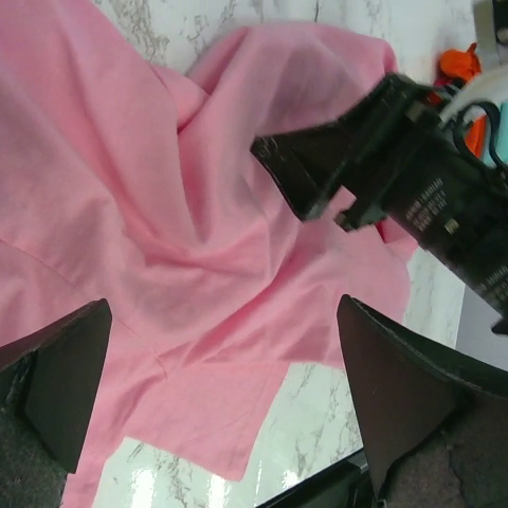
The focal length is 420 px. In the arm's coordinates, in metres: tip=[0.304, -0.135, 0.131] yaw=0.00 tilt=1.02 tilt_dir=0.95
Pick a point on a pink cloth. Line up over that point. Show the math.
Pink cloth: at (61, 174)
Going straight down, the gripper lands at: (85, 273)
Gap right in the image ≈ -0.011 m
Gap up in the image ≈ 0.054 m
Image right, in the arm's axes = (cos(yaw), sin(yaw)) = (cos(0.00), sin(0.00)) = (1.000, 0.000)
Image up, in the arm's axes = (-sin(yaw), cos(yaw)) = (0.000, 1.000)
Move = gap right × image right + gap up × image up = -0.011 × (1.000, 0.000) + 0.054 × (0.000, 1.000) = (-0.011, 0.054) m
Target = tip + move = (0.304, -0.135) + (-0.011, 0.054) = (0.293, -0.081) m
Distance to move = √((-0.011)² + 0.054²) = 0.055 m
Lined up before moving (within 0.02 m)? 0.055 ≥ 0.02, so no
